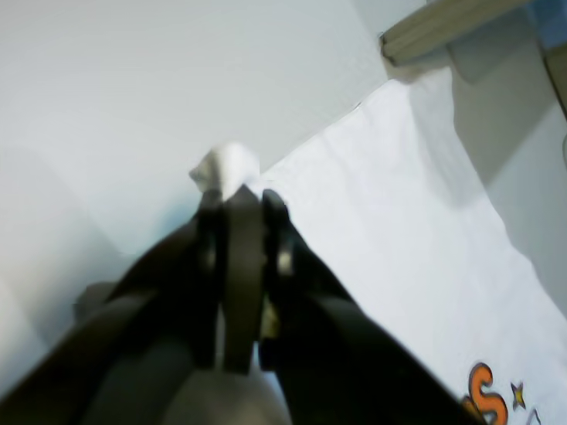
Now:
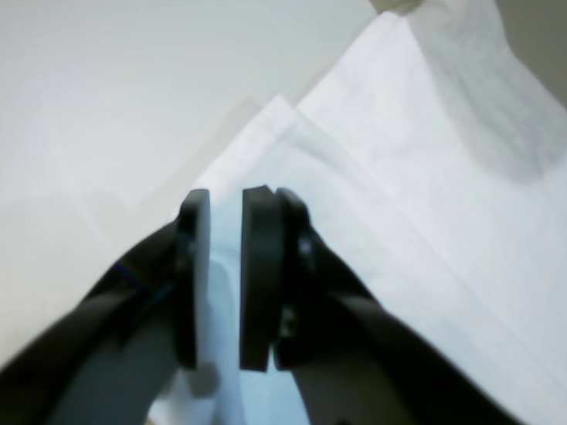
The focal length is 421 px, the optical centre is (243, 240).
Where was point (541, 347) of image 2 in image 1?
[454, 322]
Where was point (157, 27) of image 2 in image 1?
[261, 35]
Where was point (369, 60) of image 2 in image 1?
[379, 104]
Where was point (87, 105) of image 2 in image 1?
[213, 69]
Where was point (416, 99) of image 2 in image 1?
[402, 139]
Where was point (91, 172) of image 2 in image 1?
[209, 115]
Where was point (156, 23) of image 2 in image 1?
[261, 32]
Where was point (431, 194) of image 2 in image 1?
[404, 202]
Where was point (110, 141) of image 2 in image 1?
[224, 98]
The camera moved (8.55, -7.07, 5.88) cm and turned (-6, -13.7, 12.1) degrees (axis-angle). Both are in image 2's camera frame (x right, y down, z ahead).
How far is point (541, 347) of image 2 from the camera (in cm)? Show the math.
Match in image 1: (454, 322)
Lens distortion: small
Corrected for the turn = (454, 322) rotated by (6, 13.7, -12.1) degrees = (607, 222)
Disparity in y = 222 - 347 = -125 px
Pixels from centre = 222 - 240 = -18 px
Depth = (focal length × move down - pixels from centre × move ahead) / disparity = (421 × (-7.07) - (-18) × 5.88) / (-125) = (-2976.47 - (-105.84)) / (-125) = -2870.63 / (-125) = 23.0 cm
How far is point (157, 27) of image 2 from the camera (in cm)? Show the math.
Match in image 1: (261, 35)
Lens distortion: small
Corrected for the turn = (261, 35) rotated by (6, 13.7, -12.1) degrees = (315, -40)
Disparity in x = 315 - 157 = 158 px
Pixels from centre = 315 - 243 = 72 px
Depth = (focal length × move right - pixels from centre × move ahead) / disparity = (421 × 8.55 - 72 × 5.88) / 158 = (3599.55 - 423.36) / 158 = 3176.19 / 158 = 20.1 cm
